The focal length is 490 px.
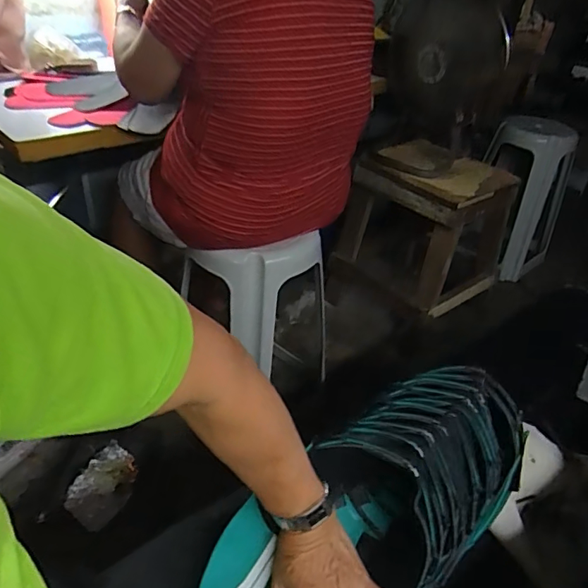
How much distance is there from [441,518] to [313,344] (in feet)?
3.823

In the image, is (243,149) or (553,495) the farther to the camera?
(243,149)

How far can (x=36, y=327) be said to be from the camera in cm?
19.2

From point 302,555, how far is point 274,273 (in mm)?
591

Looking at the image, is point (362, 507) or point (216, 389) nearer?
point (216, 389)

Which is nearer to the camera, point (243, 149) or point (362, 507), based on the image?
point (362, 507)

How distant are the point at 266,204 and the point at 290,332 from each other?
783mm

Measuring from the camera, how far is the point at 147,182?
1036mm

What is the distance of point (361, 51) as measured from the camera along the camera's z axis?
884mm

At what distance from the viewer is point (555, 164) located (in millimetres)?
1656

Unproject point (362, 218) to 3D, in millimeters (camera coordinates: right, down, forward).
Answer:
(213, -234, 1515)

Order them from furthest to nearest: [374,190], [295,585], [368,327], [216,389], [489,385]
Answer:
1. [368,327]
2. [374,190]
3. [489,385]
4. [295,585]
5. [216,389]

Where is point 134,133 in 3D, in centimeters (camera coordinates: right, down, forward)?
(-31.8, -31.9, 98.3)

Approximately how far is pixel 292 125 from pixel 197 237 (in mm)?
277

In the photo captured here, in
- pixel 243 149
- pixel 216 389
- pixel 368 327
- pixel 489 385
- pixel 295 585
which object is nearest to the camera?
pixel 216 389

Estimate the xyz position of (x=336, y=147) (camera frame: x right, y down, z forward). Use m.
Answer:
(0.079, -0.273, 0.915)

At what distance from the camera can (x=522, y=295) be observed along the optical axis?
1690 mm

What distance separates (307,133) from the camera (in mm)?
856

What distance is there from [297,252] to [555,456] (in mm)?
562

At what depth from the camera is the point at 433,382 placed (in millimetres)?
582

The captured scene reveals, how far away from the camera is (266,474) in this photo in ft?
1.372

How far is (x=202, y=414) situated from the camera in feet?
1.207

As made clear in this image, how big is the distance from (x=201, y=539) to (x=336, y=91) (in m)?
0.719
